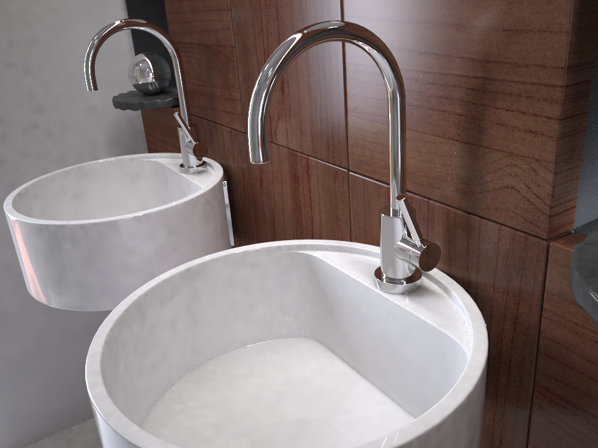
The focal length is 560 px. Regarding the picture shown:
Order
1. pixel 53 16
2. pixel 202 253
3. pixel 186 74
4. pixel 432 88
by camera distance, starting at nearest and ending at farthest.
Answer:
pixel 432 88 < pixel 202 253 < pixel 186 74 < pixel 53 16

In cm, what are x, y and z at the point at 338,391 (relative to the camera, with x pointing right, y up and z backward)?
(5, -22, -73)

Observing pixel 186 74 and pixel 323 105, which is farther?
pixel 186 74

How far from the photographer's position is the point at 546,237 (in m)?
0.55

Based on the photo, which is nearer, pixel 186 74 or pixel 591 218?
pixel 591 218

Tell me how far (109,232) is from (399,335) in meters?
0.52

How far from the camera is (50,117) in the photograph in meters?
1.44

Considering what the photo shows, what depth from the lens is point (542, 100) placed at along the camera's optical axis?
0.51 m

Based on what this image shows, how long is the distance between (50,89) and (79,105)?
8 cm

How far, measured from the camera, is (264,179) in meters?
1.02

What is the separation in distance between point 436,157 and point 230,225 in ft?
1.89

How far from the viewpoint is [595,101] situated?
53 cm

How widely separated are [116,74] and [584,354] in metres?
1.32

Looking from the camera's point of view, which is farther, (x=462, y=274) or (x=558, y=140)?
(x=462, y=274)

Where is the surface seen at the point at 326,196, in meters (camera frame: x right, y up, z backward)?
(0.04, 0.04, -0.86)

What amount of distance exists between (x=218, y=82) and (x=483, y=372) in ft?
2.52

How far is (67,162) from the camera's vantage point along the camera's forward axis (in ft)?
4.89

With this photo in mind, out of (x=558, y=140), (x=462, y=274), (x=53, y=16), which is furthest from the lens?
(x=53, y=16)

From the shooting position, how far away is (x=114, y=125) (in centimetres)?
153

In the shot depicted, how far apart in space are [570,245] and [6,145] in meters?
1.33

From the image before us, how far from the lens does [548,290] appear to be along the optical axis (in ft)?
1.85

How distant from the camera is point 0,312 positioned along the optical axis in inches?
59.6

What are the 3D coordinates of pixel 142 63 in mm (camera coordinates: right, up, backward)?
(-369, 379, -1327)
